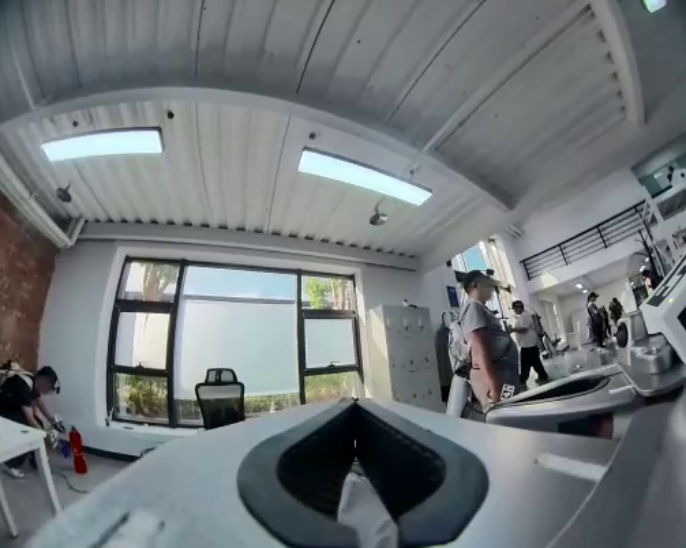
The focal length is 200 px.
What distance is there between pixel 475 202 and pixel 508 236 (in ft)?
18.838

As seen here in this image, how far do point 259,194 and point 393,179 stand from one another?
1.409 meters

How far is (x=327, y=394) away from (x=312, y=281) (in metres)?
1.703

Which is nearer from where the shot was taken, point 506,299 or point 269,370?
point 269,370

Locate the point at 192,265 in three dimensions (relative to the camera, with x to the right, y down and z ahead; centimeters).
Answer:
(-211.6, -16.5, 257.7)

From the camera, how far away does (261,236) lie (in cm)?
270.9

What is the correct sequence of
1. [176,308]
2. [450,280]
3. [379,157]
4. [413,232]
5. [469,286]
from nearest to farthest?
[469,286], [379,157], [176,308], [413,232], [450,280]

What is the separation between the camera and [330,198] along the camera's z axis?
2.282 meters

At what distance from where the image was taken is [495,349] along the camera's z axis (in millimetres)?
1025

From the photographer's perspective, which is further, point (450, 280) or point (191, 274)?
point (450, 280)

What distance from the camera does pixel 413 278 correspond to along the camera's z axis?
3.609 m

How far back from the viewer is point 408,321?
8.654 ft

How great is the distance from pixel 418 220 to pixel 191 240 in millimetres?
2992

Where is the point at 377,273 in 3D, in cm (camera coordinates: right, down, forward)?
(55.6, -1.7, 333.4)

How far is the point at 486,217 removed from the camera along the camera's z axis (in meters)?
2.395

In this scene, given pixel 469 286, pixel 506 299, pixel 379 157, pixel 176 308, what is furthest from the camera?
pixel 506 299

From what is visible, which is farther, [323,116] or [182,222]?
[182,222]

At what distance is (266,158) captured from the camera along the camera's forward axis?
172.3 centimetres

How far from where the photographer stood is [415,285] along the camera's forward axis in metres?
3.546

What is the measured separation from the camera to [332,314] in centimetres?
304.4

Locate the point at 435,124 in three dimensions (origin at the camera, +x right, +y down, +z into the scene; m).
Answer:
(0.749, -1.264, 1.448)

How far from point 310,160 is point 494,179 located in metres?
2.031

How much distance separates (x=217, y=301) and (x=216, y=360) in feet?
2.557
